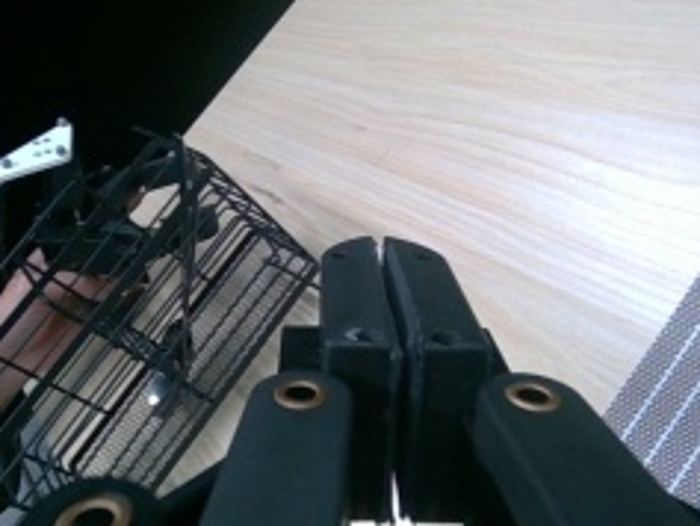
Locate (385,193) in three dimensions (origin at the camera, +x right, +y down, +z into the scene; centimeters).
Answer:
(2.4, -4.8, 44.1)

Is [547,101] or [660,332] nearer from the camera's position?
[660,332]

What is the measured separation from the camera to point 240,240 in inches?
18.54

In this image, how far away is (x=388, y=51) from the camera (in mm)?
529

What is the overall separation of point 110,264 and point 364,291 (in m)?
0.376

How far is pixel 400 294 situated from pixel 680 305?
0.251 metres

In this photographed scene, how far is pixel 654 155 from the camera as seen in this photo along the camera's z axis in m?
0.346

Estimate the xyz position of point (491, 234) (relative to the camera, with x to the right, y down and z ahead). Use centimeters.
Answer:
(8.1, -1.6, 37.5)

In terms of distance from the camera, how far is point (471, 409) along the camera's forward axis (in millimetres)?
78

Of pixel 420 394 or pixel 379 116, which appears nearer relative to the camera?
pixel 420 394

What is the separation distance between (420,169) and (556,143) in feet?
0.294

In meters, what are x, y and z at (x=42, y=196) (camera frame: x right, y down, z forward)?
(-0.211, -0.046, 0.427)

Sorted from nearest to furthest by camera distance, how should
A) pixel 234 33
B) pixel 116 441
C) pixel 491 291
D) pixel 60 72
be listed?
pixel 491 291
pixel 116 441
pixel 60 72
pixel 234 33

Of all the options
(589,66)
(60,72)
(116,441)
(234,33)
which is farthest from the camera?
(234,33)

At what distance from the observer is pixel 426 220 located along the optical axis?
408 mm

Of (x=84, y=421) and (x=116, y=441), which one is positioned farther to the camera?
(x=84, y=421)

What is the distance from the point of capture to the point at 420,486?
8.1 cm

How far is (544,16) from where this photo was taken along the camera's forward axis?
0.449 metres

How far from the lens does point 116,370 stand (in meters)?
0.486

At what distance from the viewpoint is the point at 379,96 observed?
0.503 m

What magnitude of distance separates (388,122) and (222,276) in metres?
0.167

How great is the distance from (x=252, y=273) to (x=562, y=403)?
16.18 inches
